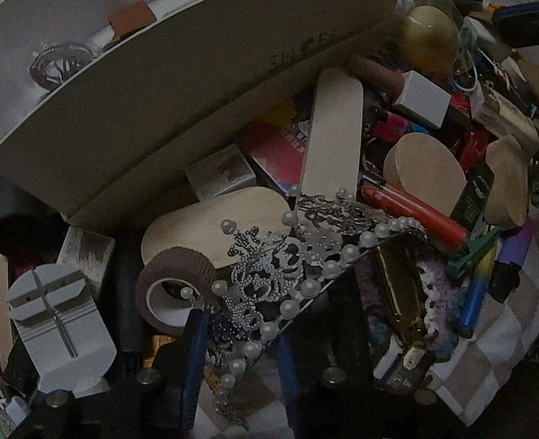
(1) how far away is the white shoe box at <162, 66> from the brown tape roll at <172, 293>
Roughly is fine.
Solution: Roughly 11 centimetres
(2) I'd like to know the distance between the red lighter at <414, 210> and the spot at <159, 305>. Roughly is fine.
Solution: Roughly 14 centimetres
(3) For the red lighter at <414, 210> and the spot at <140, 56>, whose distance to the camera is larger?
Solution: The red lighter at <414, 210>
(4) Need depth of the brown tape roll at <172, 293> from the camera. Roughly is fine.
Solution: Roughly 14 centimetres
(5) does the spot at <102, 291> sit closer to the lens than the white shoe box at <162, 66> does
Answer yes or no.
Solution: No
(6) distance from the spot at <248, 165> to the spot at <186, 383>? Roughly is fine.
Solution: Roughly 14 centimetres
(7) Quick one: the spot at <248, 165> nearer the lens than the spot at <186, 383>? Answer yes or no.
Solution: No
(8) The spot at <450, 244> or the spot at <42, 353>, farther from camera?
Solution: The spot at <450, 244>
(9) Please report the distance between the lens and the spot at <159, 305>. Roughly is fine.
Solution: Roughly 13 centimetres
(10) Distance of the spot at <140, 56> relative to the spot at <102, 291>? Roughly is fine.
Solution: Roughly 12 centimetres
